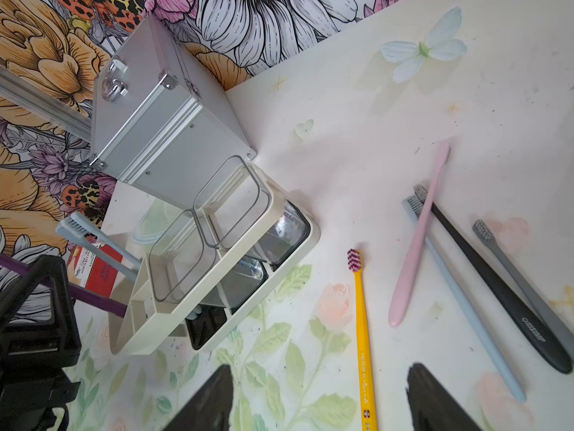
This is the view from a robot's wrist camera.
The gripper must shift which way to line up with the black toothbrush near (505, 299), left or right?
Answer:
right
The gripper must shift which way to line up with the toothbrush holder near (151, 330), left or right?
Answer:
left
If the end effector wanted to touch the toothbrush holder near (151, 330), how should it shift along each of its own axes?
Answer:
17.3 centimetres left, then 11.4 centimetres down, then 12.5 centimetres forward
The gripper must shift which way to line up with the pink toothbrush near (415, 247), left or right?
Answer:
right
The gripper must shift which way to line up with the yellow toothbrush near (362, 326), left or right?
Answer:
right
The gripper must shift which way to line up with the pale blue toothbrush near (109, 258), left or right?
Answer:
left
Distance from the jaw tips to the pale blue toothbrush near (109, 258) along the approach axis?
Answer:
16.6 centimetres
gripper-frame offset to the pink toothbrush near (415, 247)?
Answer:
9.6 centimetres right, then 4.4 centimetres down, then 16.2 centimetres forward
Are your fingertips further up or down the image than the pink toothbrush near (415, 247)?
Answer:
down
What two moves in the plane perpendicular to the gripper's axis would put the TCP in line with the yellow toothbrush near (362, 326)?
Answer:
4.2 centimetres right, then 11.2 centimetres down
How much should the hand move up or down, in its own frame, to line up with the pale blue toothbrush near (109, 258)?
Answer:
6.1 centimetres down
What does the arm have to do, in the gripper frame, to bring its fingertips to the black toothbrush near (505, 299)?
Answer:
15.5 centimetres right, then 5.7 centimetres down, then 10.5 centimetres forward
